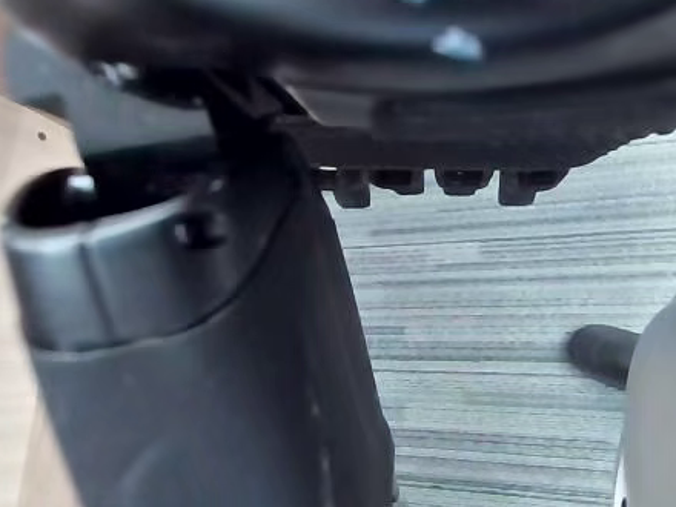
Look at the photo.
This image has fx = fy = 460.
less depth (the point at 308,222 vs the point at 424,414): the point at 308,222
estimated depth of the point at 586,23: 4 cm
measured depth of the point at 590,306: 52 cm
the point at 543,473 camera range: 49 cm
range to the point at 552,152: 7 cm
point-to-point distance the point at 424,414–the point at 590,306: 24 cm
